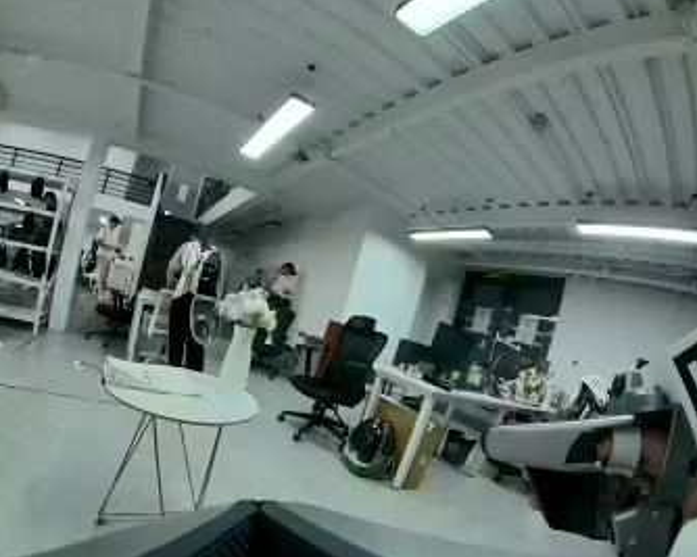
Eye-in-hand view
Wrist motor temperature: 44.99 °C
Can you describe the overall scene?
This is an open office or workshop with white walls, a ribbed ceiling and a pale floor. A small round table with a vase of flowers stands at the left, and desks with monitors and a black office chair are toward the right. A few people are in the background near shelving and desks.
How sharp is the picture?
Somewhat soft and low in detail.
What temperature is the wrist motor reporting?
The wrist motor is reporting 44.99 °C.
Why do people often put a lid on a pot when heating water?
A lid keeps heat in, so the water boils sooner.
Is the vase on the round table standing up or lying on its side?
The vase is standing upright.
Does the camera see the surface at column 430, row 94 at a greater distance than the table at column 209, row 409? Reply YES or NO.
YES
